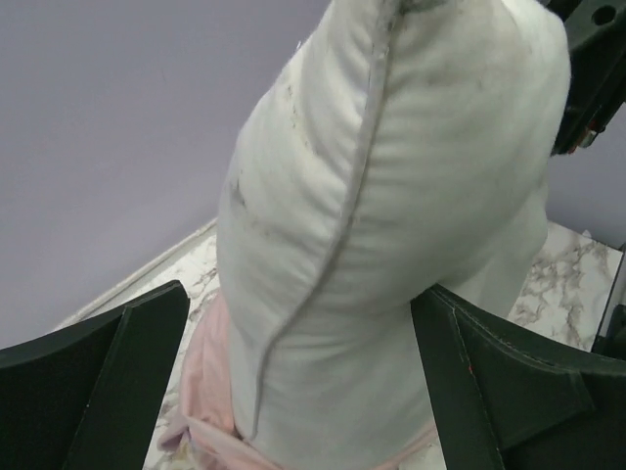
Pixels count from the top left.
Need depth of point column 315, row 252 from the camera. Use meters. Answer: 0.112 m
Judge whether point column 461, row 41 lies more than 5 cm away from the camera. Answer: yes
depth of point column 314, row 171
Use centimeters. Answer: 10.4 cm
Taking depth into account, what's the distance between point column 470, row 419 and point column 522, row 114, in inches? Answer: 3.3 in
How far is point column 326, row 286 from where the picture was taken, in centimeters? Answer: 12.0 cm
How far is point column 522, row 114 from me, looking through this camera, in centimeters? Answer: 10.8 cm
